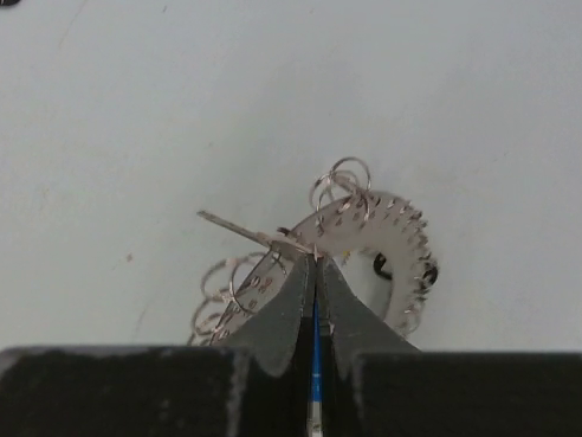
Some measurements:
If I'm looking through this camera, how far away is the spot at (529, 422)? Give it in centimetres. ~3.0 centimetres
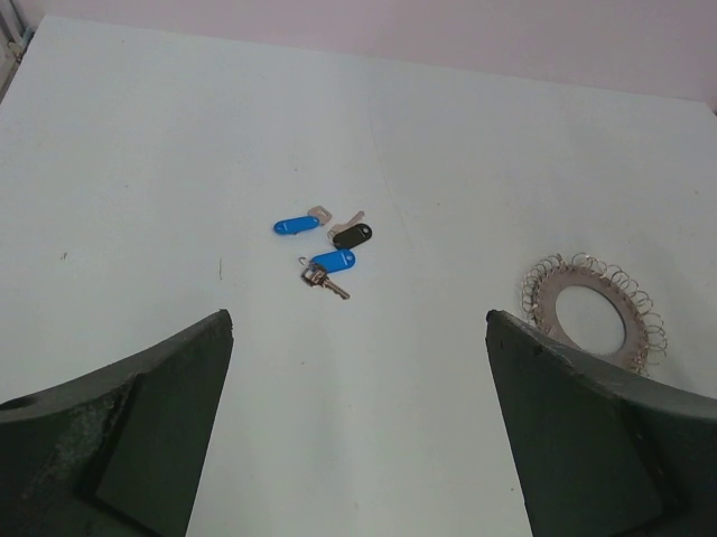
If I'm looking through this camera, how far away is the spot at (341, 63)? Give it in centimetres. ~63.3 centimetres
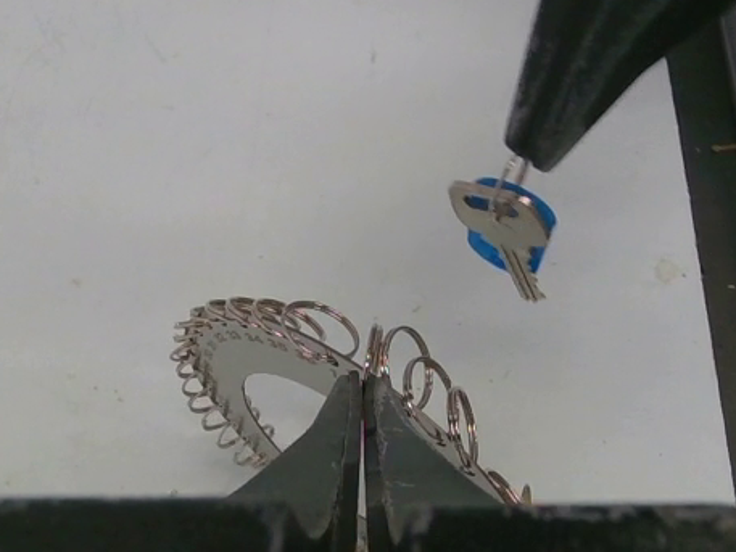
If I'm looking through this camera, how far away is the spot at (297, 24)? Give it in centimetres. ~39.8 centimetres
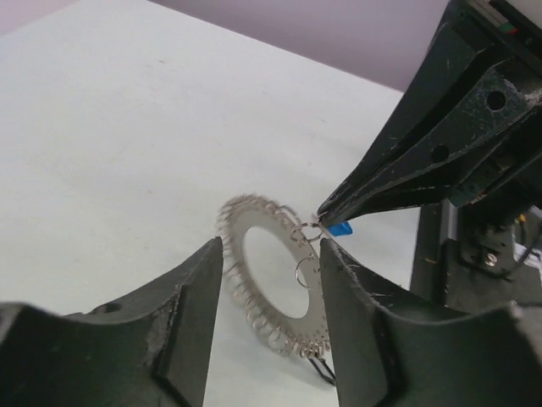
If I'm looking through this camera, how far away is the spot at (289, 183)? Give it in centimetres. ~43.7 centimetres
